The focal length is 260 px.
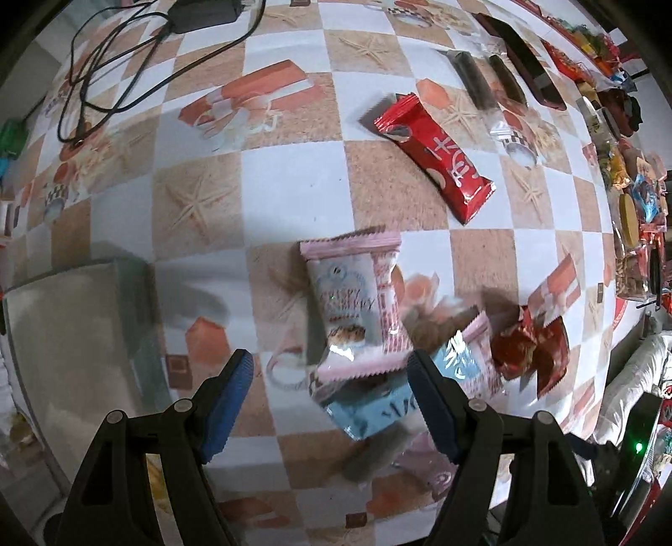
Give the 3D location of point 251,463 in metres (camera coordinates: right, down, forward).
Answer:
(-0.060, 0.135, 0.157)

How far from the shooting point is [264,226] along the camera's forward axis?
5.86 inches

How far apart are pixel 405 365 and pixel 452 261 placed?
76 mm

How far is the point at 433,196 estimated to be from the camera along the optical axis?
15.8 centimetres

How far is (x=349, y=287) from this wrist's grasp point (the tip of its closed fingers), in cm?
3.6

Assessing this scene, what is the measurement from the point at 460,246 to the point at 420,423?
0.436 ft

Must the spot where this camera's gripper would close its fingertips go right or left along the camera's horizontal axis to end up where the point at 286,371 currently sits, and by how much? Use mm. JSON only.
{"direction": "left", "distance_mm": 27}

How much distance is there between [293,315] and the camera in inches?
6.05

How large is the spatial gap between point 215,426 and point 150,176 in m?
0.166

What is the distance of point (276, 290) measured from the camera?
0.498ft

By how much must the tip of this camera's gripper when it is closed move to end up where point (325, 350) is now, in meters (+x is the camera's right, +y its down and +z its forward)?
(-0.003, 0.002, 0.014)

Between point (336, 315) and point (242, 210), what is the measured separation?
0.277 ft

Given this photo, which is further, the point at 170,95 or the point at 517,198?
the point at 517,198

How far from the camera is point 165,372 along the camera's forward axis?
14.6cm

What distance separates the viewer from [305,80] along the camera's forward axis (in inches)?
5.63

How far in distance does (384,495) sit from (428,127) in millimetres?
289

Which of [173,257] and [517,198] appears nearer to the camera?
[173,257]

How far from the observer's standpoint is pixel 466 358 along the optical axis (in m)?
0.141

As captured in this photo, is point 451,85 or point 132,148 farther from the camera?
point 451,85

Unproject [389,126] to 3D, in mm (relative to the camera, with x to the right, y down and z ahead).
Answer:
(39, -103, 141)

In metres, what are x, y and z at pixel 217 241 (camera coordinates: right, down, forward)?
(-0.069, -0.027, 0.146)

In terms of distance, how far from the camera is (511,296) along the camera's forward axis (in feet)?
0.555

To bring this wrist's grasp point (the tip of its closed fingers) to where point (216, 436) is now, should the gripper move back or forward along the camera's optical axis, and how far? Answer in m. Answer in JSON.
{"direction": "back", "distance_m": 0.063}

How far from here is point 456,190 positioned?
146 millimetres

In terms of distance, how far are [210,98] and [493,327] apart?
0.274 metres
